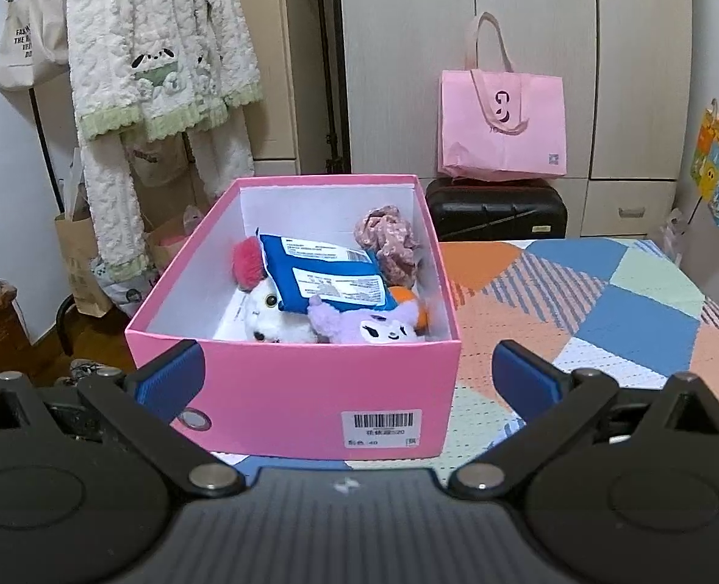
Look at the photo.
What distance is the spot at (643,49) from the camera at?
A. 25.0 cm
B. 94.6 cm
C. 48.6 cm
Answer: B
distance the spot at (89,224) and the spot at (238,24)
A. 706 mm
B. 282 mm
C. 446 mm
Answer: A
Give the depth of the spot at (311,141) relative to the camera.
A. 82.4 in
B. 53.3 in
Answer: B
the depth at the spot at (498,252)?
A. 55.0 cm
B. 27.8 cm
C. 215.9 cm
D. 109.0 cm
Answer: A
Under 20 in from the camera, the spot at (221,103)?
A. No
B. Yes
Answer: A
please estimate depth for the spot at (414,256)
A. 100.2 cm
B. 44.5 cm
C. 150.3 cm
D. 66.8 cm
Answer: B
